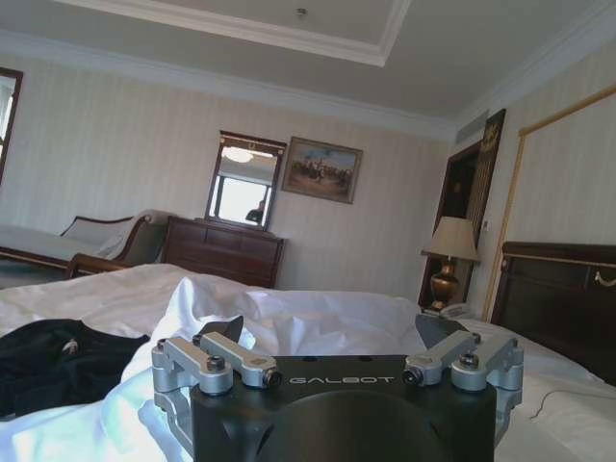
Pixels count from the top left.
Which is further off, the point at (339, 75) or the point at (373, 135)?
The point at (373, 135).
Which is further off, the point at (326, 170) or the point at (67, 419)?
The point at (326, 170).
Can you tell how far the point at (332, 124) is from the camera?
4.01 metres.
